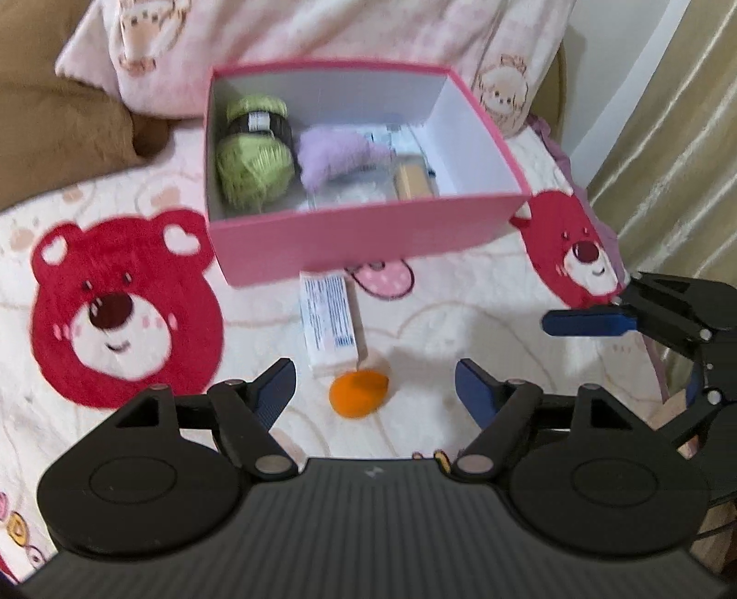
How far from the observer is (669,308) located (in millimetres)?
141

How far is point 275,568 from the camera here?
36mm

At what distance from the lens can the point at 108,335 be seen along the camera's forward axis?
0.803 feet

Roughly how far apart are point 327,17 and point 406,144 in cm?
18.6

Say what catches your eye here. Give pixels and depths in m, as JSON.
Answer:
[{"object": "orange ball", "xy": [358, 394], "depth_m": 0.251}, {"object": "open pink box", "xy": [369, 240], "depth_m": 0.288}, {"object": "white printed carton", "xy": [330, 317], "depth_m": 0.288}]

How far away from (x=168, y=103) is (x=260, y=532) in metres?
0.409

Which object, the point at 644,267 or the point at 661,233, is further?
the point at 644,267

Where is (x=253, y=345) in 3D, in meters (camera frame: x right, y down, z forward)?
(-0.103, 0.048, 0.281)

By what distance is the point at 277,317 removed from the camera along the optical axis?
11.72 inches

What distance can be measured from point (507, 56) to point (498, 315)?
35.1 centimetres

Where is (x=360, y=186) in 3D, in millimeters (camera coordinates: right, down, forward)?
(-14, -105, 342)

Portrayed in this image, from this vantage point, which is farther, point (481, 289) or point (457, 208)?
point (481, 289)

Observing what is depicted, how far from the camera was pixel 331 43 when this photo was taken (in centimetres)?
32.2

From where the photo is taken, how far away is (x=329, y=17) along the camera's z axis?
291 mm

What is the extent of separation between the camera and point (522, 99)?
1.374 ft

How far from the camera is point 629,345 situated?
14.25 inches

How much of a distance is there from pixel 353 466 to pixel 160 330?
27.4 centimetres
